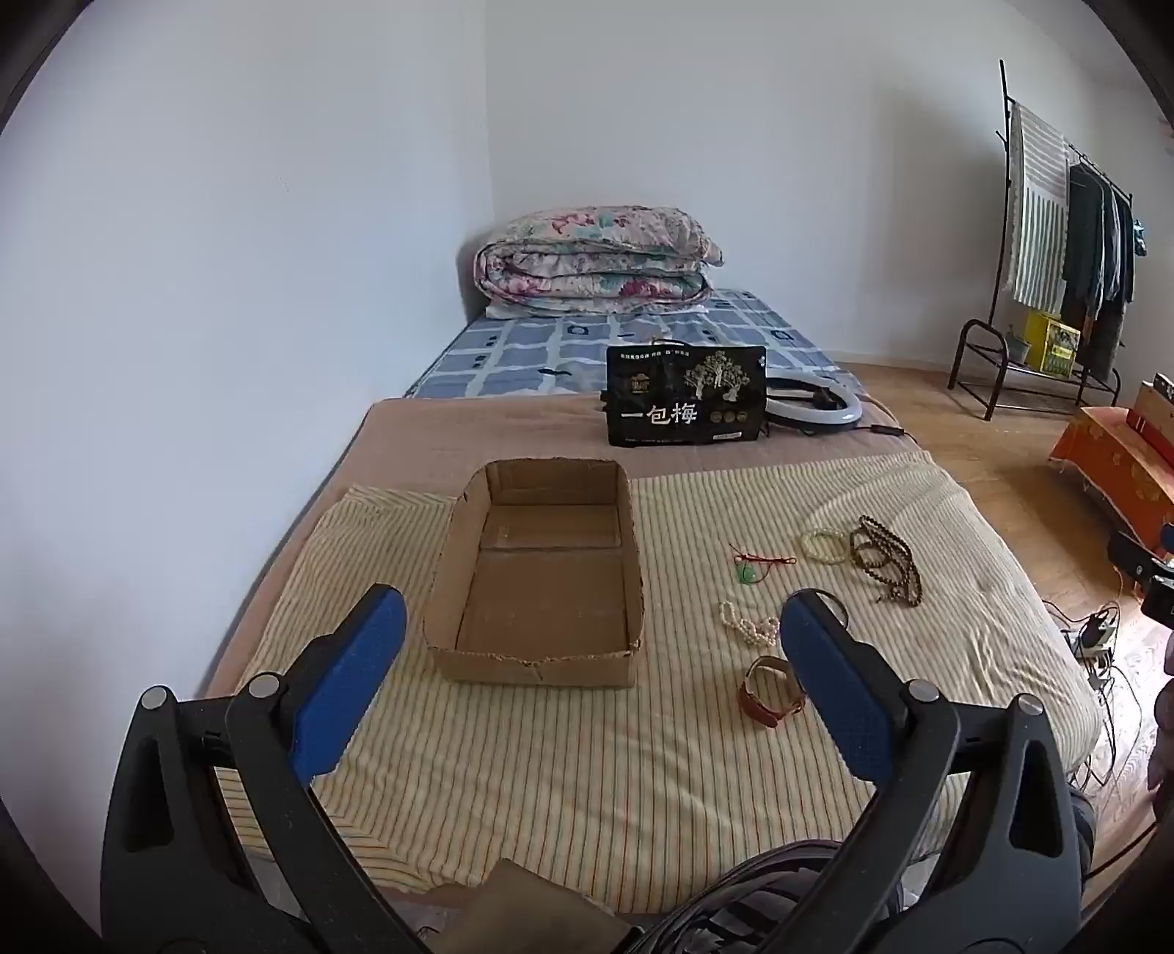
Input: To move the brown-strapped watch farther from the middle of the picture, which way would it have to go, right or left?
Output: right
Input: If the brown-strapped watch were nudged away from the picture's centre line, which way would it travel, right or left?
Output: right
